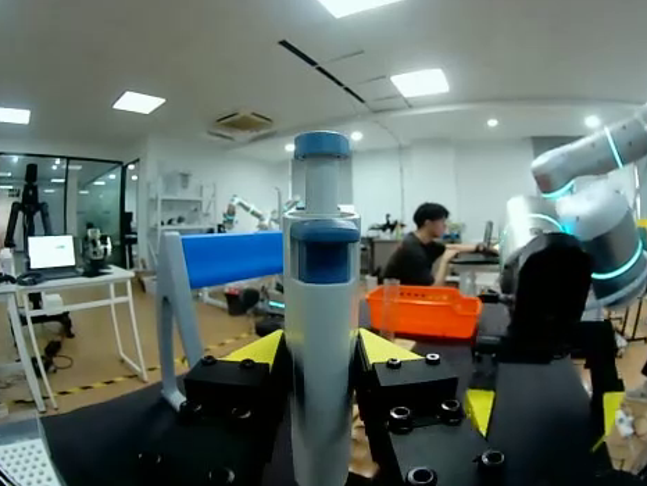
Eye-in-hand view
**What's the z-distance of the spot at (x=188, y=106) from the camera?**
3.34 metres

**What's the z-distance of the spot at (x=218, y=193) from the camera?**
5.28 metres

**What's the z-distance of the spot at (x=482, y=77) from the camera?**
2.60 metres

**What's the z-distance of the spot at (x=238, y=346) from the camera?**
2.32 metres

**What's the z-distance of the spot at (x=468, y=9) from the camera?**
1.53 metres

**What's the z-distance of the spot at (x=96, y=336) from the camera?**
2.05 metres

